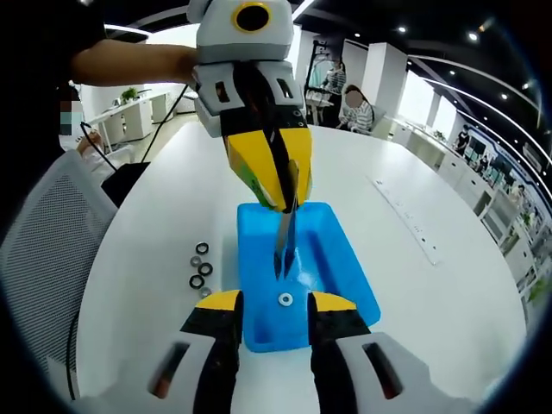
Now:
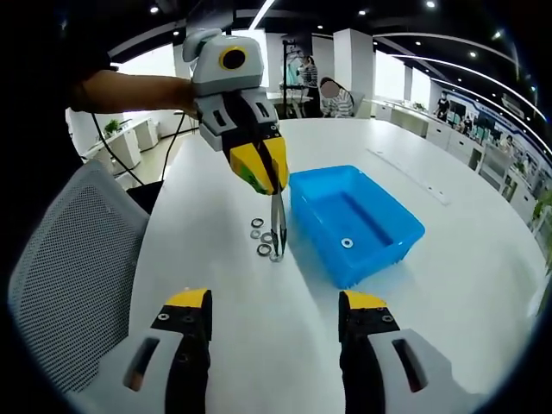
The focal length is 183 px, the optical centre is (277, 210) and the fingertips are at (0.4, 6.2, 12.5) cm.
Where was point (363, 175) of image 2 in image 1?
[335, 219]
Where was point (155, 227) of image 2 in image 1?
[119, 230]
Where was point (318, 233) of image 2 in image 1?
[252, 281]
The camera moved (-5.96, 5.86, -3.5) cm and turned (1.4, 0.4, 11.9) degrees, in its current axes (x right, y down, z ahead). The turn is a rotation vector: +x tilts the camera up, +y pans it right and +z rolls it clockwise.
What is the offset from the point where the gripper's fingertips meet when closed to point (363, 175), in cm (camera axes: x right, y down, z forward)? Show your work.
Same point in image 1: (335, 219)
Lens distortion: too large to triangulate
Depth ~ 25.7 cm
Right of the camera ~ 13.4 cm
Down from the camera ~ -5.5 cm
From the fingertips = (right, down, depth) - fingertips = (13.4, -5.5, 25.7) - (0.4, 6.2, 12.5) = (13.0, -11.7, 13.2) cm
Between the fingers? no
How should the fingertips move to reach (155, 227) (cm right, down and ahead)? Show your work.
Same point in image 1: (119, 230)
Lens distortion: too large to triangulate
Depth ~ 25.8 cm
Right of the camera ~ -20.5 cm
Down from the camera ~ 2.7 cm
From the fingertips = (right, down, depth) - fingertips = (-20.5, 2.7, 25.8) - (0.4, 6.2, 12.5) = (-20.9, -3.5, 13.3) cm
Between the fingers? no
